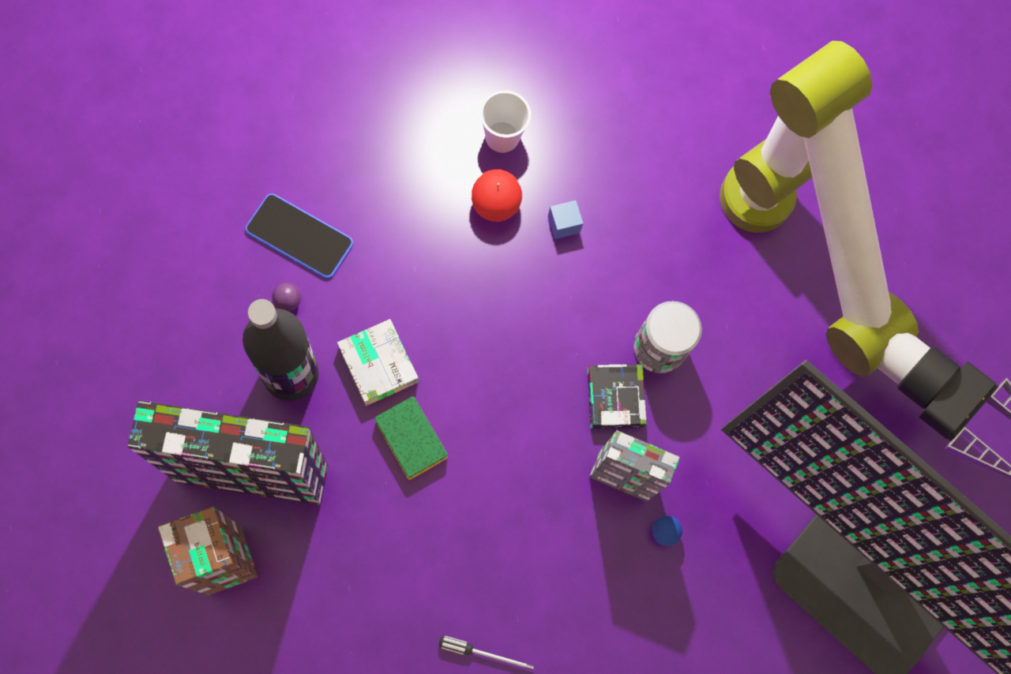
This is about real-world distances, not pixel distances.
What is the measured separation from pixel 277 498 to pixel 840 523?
2.384 feet

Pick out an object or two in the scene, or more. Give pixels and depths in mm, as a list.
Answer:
- block (565, 219): 1698 mm

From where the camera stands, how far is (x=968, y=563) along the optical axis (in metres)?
1.304

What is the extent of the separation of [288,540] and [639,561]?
18.37 inches

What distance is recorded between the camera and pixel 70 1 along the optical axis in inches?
70.15

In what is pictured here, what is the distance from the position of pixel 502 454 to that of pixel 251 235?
1.533ft

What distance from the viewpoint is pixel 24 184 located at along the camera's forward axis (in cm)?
170.3

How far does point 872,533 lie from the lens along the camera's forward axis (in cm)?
145.0

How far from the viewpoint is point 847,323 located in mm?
1594

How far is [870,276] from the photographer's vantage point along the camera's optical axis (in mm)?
1545

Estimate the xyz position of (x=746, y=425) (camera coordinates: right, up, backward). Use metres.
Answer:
(0.296, -0.109, -1.484)

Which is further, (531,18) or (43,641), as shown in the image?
(531,18)

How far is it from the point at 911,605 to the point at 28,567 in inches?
45.80

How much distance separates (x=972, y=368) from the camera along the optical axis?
5.183ft

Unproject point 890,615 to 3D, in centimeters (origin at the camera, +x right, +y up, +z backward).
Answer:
(51.2, -37.1, -161.0)

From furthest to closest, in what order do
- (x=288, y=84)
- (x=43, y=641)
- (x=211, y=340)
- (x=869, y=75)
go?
(x=288, y=84) → (x=211, y=340) → (x=43, y=641) → (x=869, y=75)

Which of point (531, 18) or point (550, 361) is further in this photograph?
point (531, 18)

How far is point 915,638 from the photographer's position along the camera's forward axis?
160.4cm
